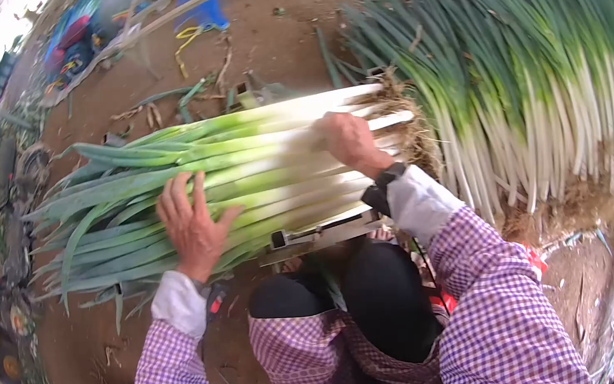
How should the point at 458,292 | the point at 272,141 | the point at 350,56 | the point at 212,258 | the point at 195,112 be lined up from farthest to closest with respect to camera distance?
the point at 195,112 → the point at 350,56 → the point at 272,141 → the point at 212,258 → the point at 458,292

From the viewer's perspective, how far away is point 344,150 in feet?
1.284

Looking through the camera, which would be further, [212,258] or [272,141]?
[272,141]

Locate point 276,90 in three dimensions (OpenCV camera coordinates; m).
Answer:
(-0.121, -0.390, 0.927)

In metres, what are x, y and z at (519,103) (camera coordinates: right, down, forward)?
(0.637, -0.260, 0.536)

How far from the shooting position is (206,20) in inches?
39.70

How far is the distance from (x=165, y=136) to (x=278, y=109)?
249 millimetres

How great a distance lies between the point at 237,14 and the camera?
1.033m

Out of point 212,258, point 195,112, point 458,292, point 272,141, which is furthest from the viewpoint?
point 195,112

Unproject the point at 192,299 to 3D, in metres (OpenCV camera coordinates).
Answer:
(-0.163, 0.152, 0.313)

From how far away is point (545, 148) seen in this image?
0.497m

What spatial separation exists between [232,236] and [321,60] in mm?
797

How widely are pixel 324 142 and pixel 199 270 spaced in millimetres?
306

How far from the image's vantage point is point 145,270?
0.395 meters

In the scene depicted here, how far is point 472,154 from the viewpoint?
63.7 centimetres

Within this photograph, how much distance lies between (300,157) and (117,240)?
1.326 feet

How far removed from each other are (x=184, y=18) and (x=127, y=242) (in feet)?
3.764

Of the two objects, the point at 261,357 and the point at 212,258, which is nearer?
the point at 261,357

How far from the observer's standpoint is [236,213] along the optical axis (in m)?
0.408

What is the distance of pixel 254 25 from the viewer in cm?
100.3

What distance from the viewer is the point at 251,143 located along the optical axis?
0.437 m

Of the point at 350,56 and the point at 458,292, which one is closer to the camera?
the point at 458,292

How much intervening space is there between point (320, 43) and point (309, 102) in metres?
0.595
